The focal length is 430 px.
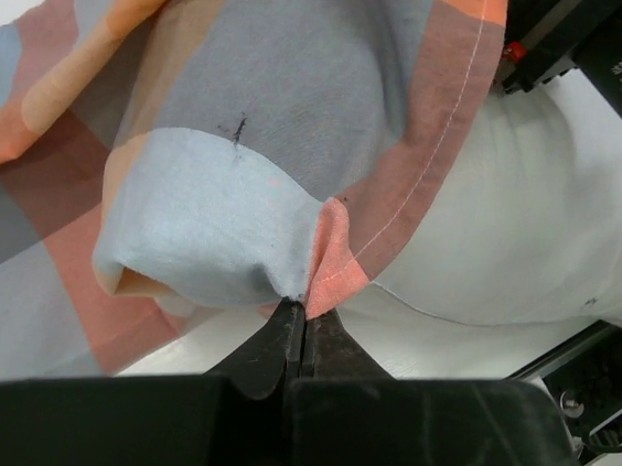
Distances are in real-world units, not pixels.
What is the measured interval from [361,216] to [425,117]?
3.9 cm

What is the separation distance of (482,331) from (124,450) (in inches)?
19.09

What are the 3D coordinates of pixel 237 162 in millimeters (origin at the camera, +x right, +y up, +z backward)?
(-24, 23, -144)

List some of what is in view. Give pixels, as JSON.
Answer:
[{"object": "pillow", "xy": [525, 223]}]

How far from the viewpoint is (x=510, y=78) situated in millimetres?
178

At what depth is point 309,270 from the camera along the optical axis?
0.13 m

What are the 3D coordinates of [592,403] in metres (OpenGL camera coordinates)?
(0.312, -0.189, -0.453)

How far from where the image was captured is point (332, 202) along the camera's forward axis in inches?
5.29

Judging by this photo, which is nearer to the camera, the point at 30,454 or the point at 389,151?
the point at 30,454

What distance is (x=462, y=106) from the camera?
0.14 meters

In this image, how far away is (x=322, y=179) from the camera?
0.14 m

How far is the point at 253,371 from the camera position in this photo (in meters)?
0.08

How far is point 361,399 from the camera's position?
33mm

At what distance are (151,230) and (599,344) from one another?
51.9 centimetres

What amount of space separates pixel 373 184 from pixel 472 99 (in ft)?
0.13

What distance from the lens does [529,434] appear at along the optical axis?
3.0cm

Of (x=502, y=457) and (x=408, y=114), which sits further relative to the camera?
(x=408, y=114)
